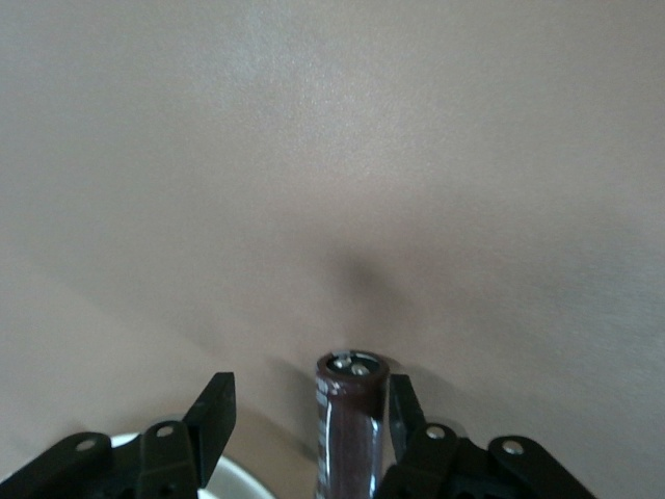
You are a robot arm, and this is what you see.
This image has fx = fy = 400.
**what depth is the capacitor located at (x=352, y=426) at**
14.8 cm

**The spot at pixel (x=543, y=469) vs the spot at pixel (x=320, y=70), which is nearer the lens?**
The spot at pixel (x=543, y=469)

**In this picture, how far from the camera is the spot at pixel (x=372, y=372)?**
15.5 cm

